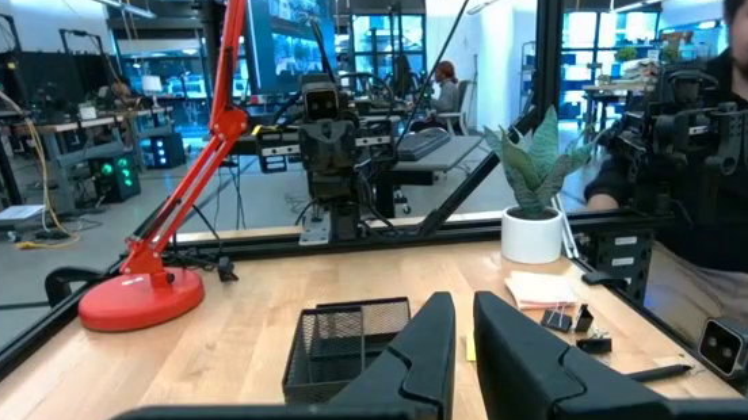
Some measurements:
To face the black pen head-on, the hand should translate 22.8 cm to the right and 22.1 cm down.
